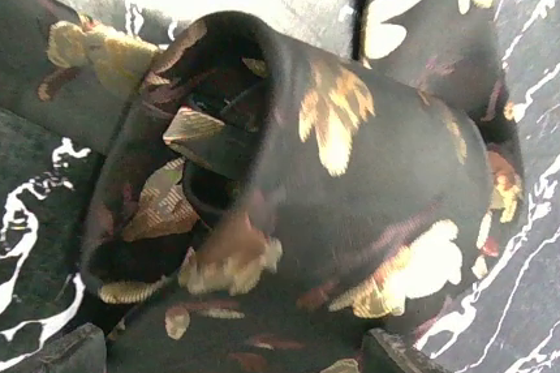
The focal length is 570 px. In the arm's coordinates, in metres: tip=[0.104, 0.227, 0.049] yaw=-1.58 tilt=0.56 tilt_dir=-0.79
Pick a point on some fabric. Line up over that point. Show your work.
Fabric: pixel (302, 214)
Spot straight below the gripper: (230, 340)
Gap right in the image ≈ 0.008 m
Gap up in the image ≈ 0.043 m
Image right, in the arm's axes = (cos(yaw), sin(yaw)) = (cos(-1.58), sin(-1.58)) = (-0.009, -1.000)
Image up, in the arm's axes = (-sin(yaw), cos(yaw)) = (1.000, -0.009)
Move = gap right * image right + gap up * image up = 0.008 * (-0.009, -1.000) + 0.043 * (1.000, -0.009) = (0.043, -0.008) m
Goal = tip + move = (0.104, 0.227) + (0.043, -0.008) = (0.147, 0.219) m
Distance to move = sqrt(0.043^2 + (-0.008)^2) = 0.044 m
Lined up to begin with (within 0.02 m)? 0.044 >= 0.02, so no
